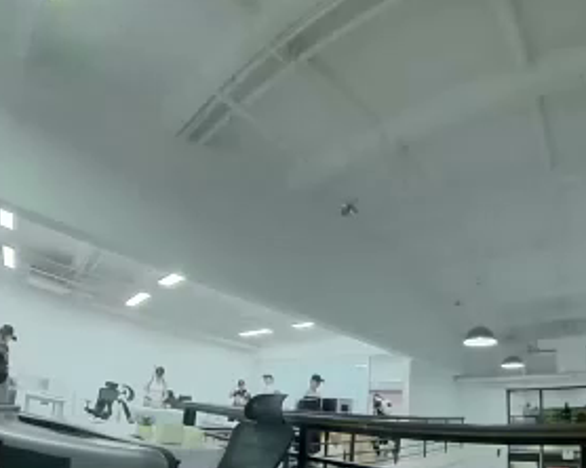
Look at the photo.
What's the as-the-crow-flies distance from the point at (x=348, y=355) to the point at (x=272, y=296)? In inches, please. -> Estimated: 99.6 inches.
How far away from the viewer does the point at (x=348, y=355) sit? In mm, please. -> 5381 millimetres or so.
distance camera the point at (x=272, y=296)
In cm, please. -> It's about 368.2 centimetres away.
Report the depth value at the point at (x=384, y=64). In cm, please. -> It's about 249.1 centimetres away.
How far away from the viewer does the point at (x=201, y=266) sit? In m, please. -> Its depth is about 3.330 metres.
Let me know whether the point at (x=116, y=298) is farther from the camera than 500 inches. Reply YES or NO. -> NO
